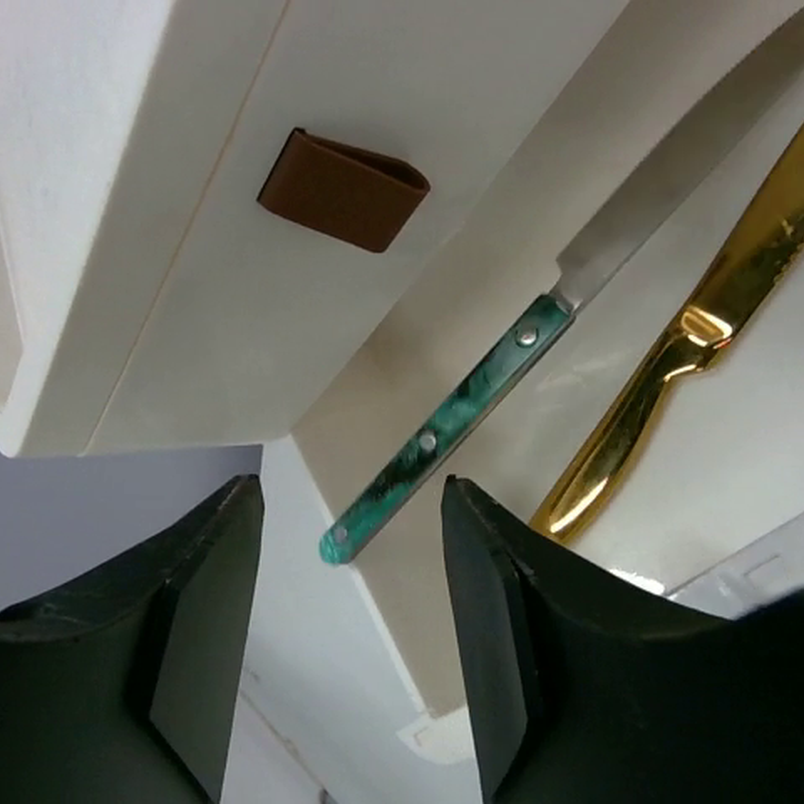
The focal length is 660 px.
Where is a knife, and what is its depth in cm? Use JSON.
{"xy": [796, 196], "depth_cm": 17.5}
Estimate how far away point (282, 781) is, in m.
0.542
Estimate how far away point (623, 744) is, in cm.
5.5
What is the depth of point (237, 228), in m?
0.158
